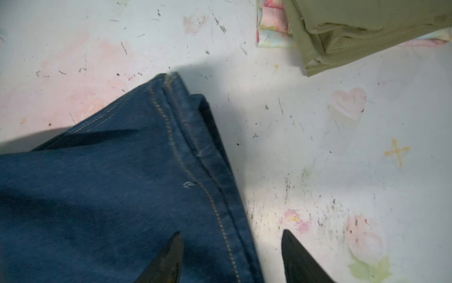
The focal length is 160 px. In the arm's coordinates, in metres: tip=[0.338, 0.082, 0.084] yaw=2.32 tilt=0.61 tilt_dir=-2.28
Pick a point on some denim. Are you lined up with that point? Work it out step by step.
Denim: at (131, 179)
Where the gripper would land if lowered vertically: (233, 210)
Gap right in the image ≈ -0.098 m
Gap up in the image ≈ 0.031 m
Image right, in the arm's axes = (cos(yaw), sin(yaw)) = (cos(2.32), sin(2.32)) = (-0.681, 0.732)
Image up, in the arm's axes = (-sin(yaw), cos(yaw)) = (-0.732, -0.681)
Move = gap right · image right + gap up · image up = -0.098 · (-0.681, 0.732) + 0.031 · (-0.732, -0.681) = (0.044, -0.093) m
Goal = tip + move = (0.338, 0.082) + (0.044, -0.093) = (0.382, -0.011) m
Distance to move = √(0.044² + (-0.093)²) = 0.103 m
Lined up (within 0.02 m)? 0.103 ≥ 0.02, so no
